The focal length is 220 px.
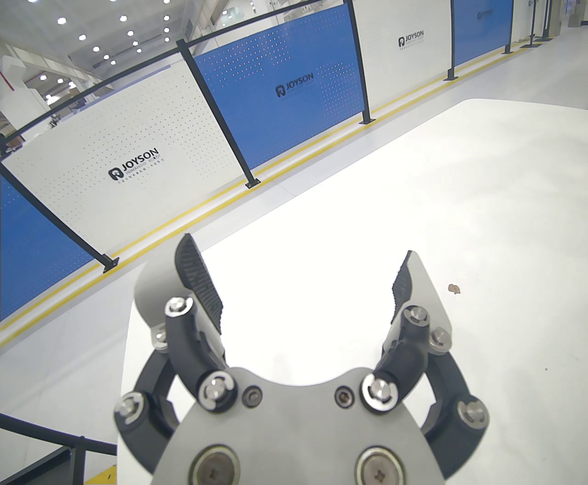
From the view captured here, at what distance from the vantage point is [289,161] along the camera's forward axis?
2.204 m

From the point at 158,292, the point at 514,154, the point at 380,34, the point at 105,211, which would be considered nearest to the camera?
the point at 158,292

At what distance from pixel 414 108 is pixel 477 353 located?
109.64 inches

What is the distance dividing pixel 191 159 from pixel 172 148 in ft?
0.533

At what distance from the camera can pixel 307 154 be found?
2.209m

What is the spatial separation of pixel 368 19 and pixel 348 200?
2.498 m

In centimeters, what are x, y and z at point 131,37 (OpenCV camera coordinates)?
(-210.9, -257.4, 249.7)

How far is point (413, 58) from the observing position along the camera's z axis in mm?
2268

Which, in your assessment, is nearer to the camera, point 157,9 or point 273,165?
point 273,165

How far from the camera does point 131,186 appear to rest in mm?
1703

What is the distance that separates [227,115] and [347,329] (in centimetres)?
198.7

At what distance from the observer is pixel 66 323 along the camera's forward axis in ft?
5.098

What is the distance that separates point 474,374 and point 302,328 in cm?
17.5

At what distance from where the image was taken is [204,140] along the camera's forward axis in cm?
177.3

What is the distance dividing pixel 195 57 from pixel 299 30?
0.868 m

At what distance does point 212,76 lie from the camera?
1.594 meters

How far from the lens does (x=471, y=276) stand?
248 mm

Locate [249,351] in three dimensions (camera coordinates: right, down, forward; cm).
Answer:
(-6.1, 13.6, 27.2)

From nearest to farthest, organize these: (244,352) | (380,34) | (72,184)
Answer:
1. (244,352)
2. (72,184)
3. (380,34)

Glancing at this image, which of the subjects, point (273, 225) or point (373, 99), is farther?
point (373, 99)

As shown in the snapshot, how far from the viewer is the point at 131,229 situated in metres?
1.863

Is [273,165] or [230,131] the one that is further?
[273,165]

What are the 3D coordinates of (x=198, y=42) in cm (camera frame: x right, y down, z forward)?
(-72.4, -144.7, 149.2)
